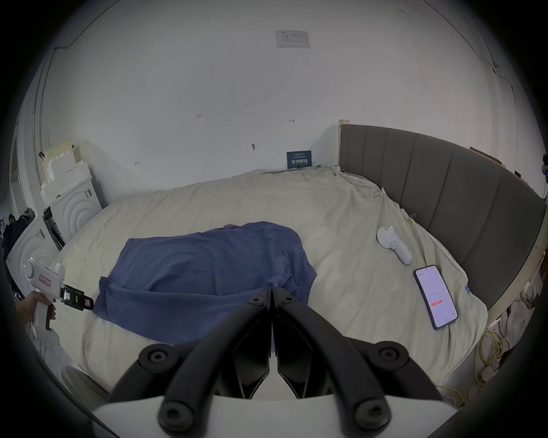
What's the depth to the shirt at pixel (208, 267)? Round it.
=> 38 centimetres
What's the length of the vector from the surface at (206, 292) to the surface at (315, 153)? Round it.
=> 108 centimetres
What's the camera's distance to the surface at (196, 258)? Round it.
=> 41 centimetres
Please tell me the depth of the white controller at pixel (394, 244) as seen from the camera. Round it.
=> 35 centimetres
